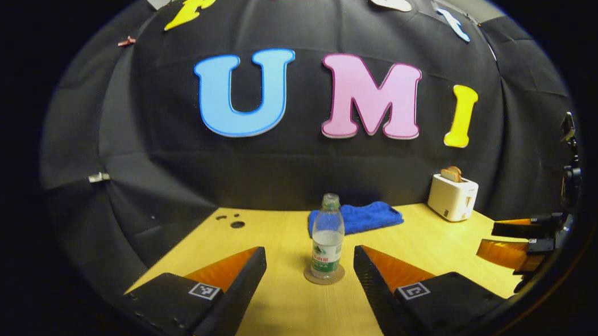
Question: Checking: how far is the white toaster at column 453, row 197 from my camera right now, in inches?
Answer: I'd say 19 inches.

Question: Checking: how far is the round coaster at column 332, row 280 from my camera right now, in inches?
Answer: I'd say 13 inches.

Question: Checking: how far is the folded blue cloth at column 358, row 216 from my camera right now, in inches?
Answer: I'd say 24 inches.

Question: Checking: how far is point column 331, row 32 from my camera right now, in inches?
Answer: I'd say 17 inches.

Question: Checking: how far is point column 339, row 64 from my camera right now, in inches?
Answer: I'd say 19 inches.

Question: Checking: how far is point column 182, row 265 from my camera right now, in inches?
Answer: I'd say 14 inches.

